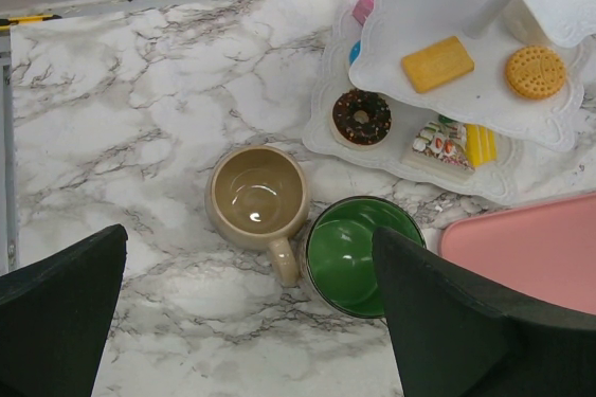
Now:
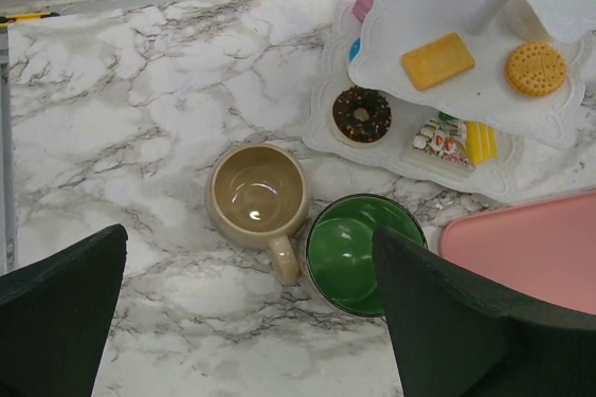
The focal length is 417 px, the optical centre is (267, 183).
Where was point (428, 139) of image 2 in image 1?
[427, 141]
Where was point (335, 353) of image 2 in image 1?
[334, 354]
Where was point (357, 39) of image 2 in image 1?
[357, 42]
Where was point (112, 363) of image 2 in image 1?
[112, 364]
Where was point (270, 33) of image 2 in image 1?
[271, 36]
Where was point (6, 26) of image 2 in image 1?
[9, 29]
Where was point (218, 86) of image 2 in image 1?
[219, 88]
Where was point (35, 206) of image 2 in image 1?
[36, 208]
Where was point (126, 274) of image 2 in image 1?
[126, 275]
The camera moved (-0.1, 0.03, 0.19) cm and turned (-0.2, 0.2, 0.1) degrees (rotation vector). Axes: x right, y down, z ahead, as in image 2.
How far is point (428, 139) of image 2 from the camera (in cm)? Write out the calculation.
Match in image 1: (427, 141)
Lens distortion: small
Without the rotation = (427, 141) rotated by (0.2, -0.2, -0.1) degrees = (425, 139)
Shift in x = 425 - 428 = -3 px, too small to triangulate
Depth ≈ 43.7 cm
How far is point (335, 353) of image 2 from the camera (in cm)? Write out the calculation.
Match in image 1: (334, 354)
Lens distortion: small
Without the rotation = (334, 354) rotated by (0.2, -0.2, -0.1) degrees = (333, 352)
Shift in x = 333 - 335 = -2 px, too small to triangulate
Depth ≈ 42.6 cm
